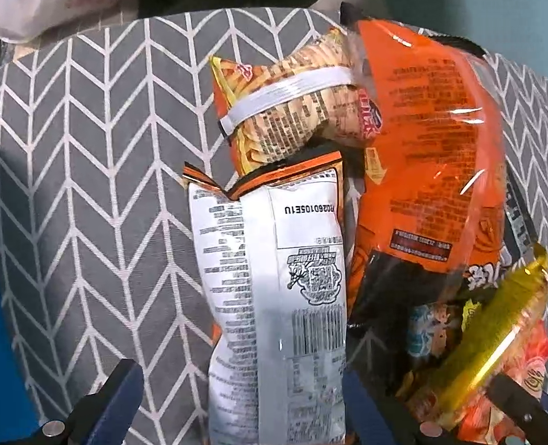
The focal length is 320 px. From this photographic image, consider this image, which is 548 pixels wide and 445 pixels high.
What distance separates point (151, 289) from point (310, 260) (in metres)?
0.084

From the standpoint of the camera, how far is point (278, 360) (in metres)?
0.123

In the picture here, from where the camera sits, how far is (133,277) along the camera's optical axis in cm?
15.3

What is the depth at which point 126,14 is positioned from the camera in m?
0.339

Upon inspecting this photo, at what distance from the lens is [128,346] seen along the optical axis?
14.9cm

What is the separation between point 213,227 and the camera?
0.132 m

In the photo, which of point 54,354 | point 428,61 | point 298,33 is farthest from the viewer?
point 298,33

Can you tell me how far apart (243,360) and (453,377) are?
105 millimetres

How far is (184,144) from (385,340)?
0.532 ft

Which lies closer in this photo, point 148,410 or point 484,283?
point 484,283

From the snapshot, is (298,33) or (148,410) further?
(298,33)

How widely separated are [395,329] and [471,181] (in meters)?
0.105

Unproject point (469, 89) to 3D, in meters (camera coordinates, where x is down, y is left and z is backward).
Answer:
(-0.059, -0.082, -0.109)

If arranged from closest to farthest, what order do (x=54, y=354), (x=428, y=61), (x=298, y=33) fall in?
1. (x=428, y=61)
2. (x=54, y=354)
3. (x=298, y=33)

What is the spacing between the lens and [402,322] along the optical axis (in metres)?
0.176

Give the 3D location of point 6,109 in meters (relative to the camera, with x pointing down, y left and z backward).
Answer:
(-0.084, 0.166, -0.144)

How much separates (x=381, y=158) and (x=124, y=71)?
149 millimetres

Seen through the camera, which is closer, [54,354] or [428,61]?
[428,61]

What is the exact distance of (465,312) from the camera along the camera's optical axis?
0.530 ft

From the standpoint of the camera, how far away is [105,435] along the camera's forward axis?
0.203 feet

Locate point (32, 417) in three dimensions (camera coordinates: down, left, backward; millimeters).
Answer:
(112, 146, -125)

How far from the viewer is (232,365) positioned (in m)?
0.124

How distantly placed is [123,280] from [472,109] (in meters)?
0.184
